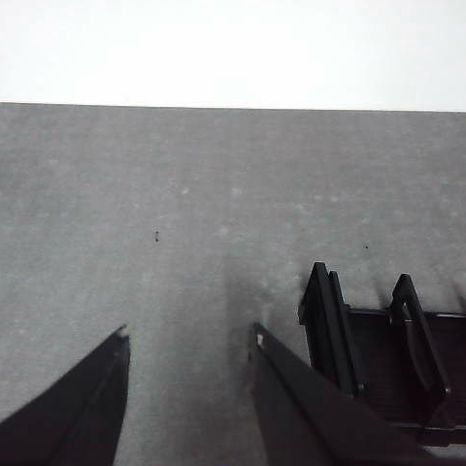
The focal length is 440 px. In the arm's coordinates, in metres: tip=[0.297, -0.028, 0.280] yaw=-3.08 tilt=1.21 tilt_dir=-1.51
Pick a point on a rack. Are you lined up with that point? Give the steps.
Rack: pixel (397, 359)
Spot straight below the gripper: below the image
Offset right in the image ≈ 0.185 m
Offset up in the image ≈ 0.152 m
Image right, in the arm's axes = (cos(yaw), sin(yaw)) = (cos(-3.08), sin(-3.08)) = (-0.998, -0.062)
Image up, in the arm's axes = (-sin(yaw), cos(yaw)) = (0.062, -0.998)
Move = offset right · image right + offset up · image up = 0.185 · (-0.998, -0.062) + 0.152 · (0.062, -0.998) = (-0.175, -0.163) m
Goal = tip + move = (0.297, -0.028) + (-0.175, -0.163) = (0.122, -0.191) m
Length of the move = √((-0.175)² + (-0.163)²) = 0.239 m
Lined up (within 0.02 m)? 0.239 ≥ 0.02, so no
